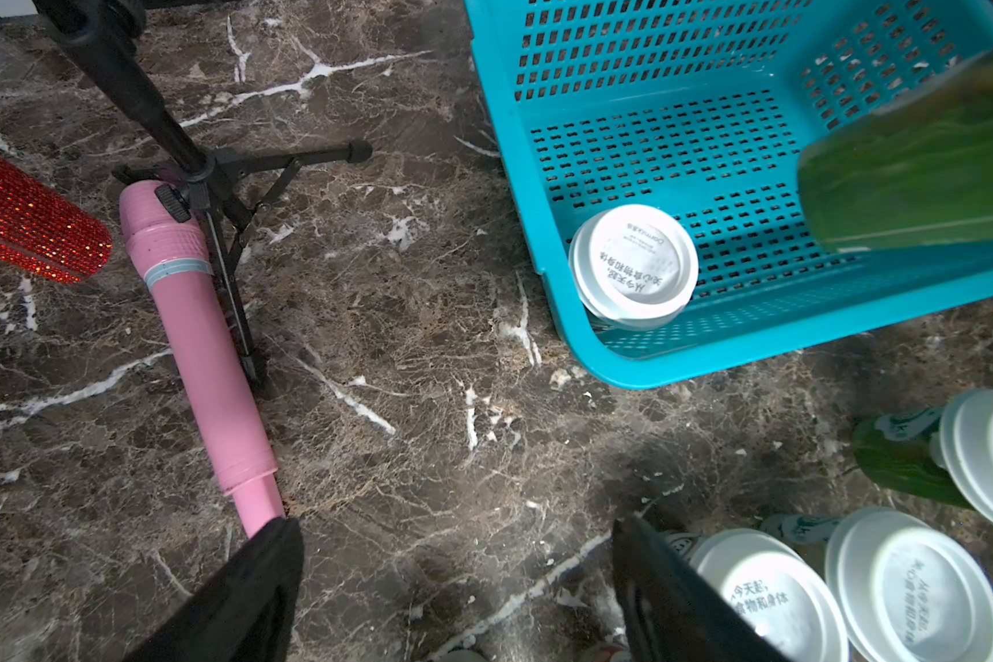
camera depth of the basket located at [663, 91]: 13.7 inches
camera depth of the cup located at [748, 565]: 7.3 inches
camera depth of the red sparkly microphone: 7.6 inches
camera depth of the black tripod stand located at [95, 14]: 5.8 inches
tool-frame planar fingertip move to the black tripod stand: left by 5.4 inches, up by 4.6 inches
Up or down in image to aim the gripper at the cup located at [748, 565]: down
